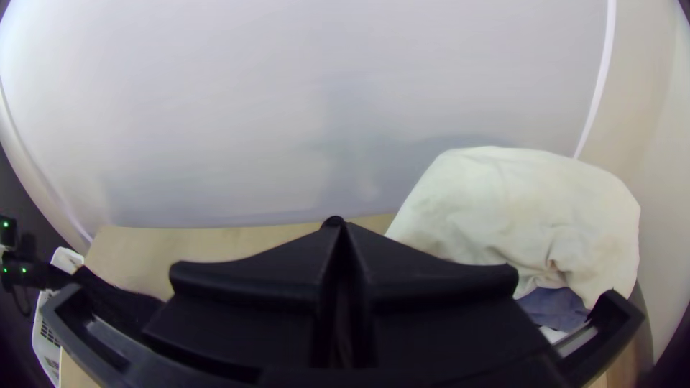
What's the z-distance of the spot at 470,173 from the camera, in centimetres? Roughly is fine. Estimated at 23 centimetres.
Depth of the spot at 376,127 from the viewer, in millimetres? 410 millimetres.
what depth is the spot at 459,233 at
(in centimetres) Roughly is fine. Around 19 centimetres.
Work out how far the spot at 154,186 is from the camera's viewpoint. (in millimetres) Depth: 468 millimetres.
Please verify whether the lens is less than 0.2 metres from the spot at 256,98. no
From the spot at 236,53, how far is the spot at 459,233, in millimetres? About 359 millimetres, straight-line.
